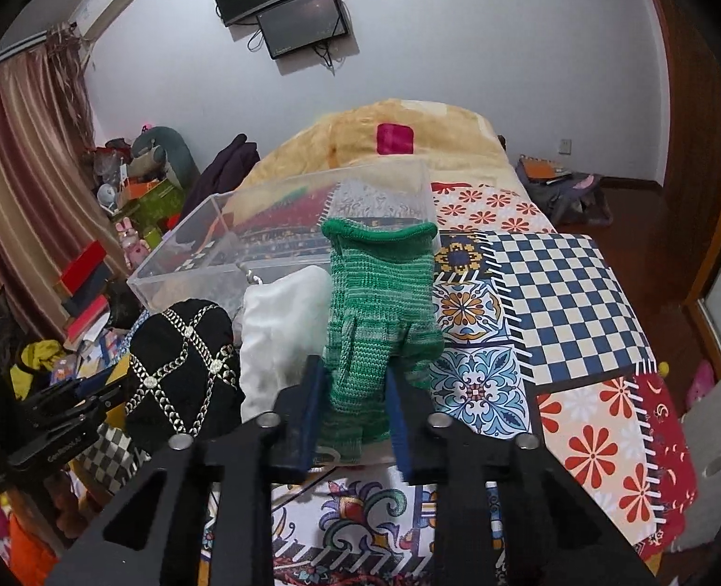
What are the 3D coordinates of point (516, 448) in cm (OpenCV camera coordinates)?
(4.2, 4.1, 6.1)

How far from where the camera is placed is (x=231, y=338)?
144mm

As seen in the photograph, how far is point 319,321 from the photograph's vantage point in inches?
5.12

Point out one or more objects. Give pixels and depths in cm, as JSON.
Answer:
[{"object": "green knitted glove", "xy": [378, 313], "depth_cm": 11.4}, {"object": "patterned bedcover", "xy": [570, 289], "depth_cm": 19.3}]

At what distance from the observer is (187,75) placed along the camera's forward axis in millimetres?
1080

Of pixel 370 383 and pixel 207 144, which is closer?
pixel 370 383

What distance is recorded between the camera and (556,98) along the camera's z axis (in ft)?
3.203

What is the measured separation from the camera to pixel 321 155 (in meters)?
0.629

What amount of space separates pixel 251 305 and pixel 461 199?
1.350ft

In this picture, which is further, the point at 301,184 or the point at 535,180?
the point at 535,180

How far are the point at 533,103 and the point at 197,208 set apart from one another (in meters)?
1.570

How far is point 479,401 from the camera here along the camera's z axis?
15.2 centimetres

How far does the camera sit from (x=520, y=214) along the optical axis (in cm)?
36.1

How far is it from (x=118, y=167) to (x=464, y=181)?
204.4 centimetres

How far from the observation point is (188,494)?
0.047m

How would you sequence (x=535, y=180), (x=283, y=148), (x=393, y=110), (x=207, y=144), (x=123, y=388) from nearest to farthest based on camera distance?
(x=123, y=388) → (x=393, y=110) → (x=283, y=148) → (x=535, y=180) → (x=207, y=144)

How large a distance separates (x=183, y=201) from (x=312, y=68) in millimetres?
1079

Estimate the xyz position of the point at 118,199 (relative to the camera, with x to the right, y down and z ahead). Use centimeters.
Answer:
(-136.1, -53.9, 115.4)
